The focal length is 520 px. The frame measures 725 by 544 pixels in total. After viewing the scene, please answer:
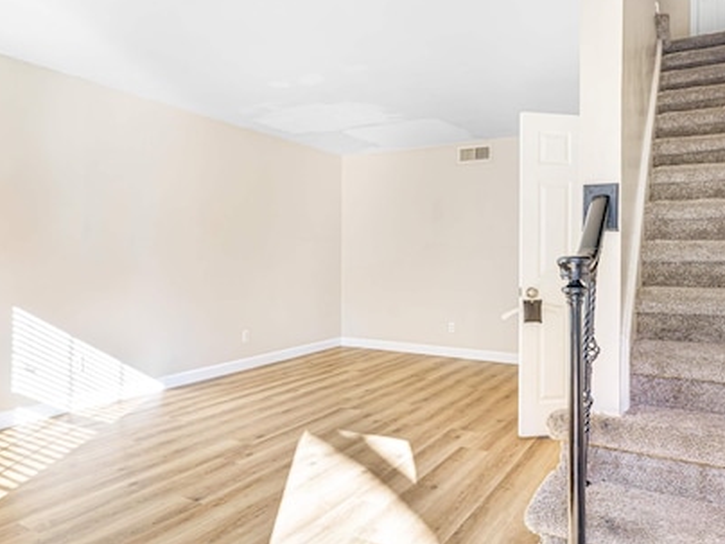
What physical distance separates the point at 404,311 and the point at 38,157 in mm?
4209

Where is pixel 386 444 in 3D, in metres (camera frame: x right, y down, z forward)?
(0.16, 1.10, 3.28)

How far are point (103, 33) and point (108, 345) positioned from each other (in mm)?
2380

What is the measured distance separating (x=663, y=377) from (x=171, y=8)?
10.1ft

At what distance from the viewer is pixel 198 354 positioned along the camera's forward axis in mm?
5081

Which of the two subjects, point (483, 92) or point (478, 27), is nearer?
point (478, 27)

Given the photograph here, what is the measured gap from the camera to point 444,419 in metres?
3.83

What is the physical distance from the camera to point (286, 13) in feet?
10.0

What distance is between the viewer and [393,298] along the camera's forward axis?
6677 millimetres

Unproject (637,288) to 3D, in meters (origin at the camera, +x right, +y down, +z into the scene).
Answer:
(1.20, 0.07, 2.25)

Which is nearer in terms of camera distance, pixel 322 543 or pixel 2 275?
pixel 322 543

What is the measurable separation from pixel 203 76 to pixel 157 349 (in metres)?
2.38

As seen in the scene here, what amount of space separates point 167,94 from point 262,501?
11.4ft

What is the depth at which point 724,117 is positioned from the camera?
9.68ft

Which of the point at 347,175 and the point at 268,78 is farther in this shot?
the point at 347,175

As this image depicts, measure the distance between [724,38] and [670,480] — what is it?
143 inches

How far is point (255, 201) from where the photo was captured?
5.71 metres

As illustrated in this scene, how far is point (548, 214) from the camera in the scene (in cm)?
348

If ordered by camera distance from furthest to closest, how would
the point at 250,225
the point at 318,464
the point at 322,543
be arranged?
1. the point at 250,225
2. the point at 318,464
3. the point at 322,543

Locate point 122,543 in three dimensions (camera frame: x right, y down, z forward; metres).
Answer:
(-1.01, 1.14, 2.17)

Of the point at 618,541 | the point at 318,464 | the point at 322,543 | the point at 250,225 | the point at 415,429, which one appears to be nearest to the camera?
the point at 618,541

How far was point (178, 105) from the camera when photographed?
4792 mm

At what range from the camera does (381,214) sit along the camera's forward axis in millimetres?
6764
